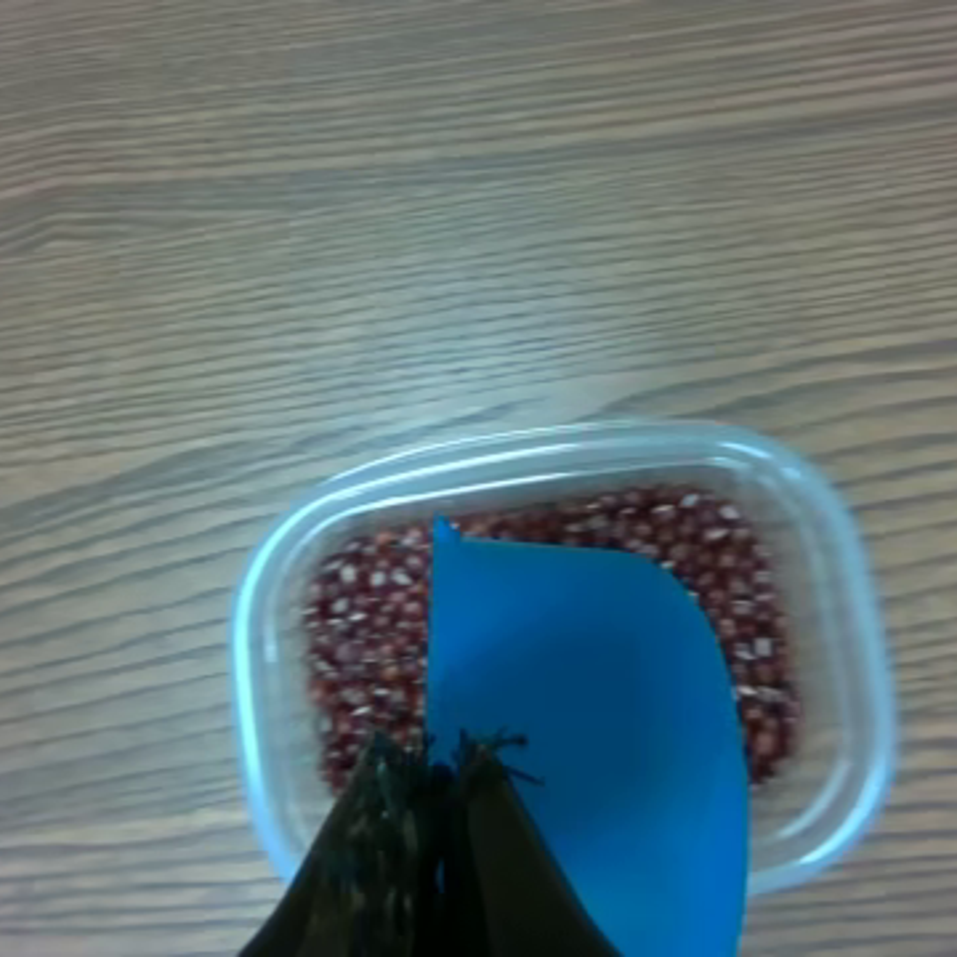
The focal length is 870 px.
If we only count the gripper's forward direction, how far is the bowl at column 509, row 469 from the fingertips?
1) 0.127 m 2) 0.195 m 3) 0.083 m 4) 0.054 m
1) 0.127 m

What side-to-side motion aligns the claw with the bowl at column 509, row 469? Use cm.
right 1.4 cm

